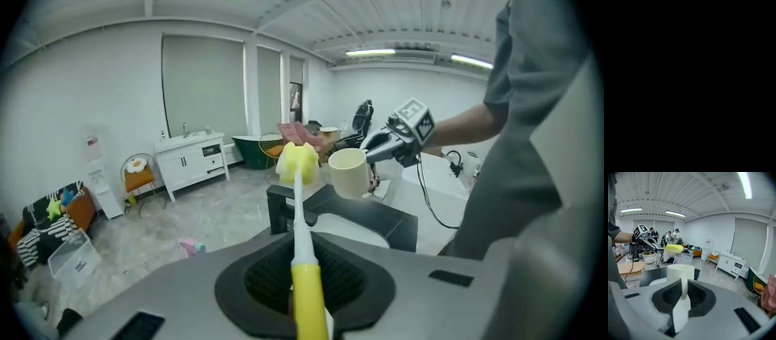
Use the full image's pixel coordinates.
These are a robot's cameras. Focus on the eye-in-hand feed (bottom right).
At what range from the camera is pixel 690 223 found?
367.0cm

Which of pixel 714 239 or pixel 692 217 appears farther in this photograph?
pixel 692 217

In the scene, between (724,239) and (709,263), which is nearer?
(724,239)

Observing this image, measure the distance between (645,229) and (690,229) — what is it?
412.4 cm

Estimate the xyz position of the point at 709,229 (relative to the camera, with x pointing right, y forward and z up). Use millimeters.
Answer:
(1027, 2632, 1542)

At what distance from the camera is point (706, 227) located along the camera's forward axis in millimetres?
2706

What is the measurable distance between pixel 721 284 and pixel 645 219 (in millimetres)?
5675

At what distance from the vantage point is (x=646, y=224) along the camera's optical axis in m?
2.460

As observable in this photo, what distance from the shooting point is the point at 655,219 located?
261.3 centimetres

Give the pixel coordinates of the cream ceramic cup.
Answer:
[680,271]

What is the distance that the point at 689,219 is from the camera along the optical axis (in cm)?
352.6

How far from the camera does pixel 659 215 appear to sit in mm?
2612

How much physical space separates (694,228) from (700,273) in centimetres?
319.3

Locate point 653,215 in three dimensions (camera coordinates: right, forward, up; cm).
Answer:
(-272.7, 237.8, 302.5)

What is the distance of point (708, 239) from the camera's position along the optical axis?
2774mm

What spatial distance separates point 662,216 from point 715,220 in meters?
3.777

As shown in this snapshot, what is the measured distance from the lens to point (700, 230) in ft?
10.125

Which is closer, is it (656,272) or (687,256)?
(656,272)
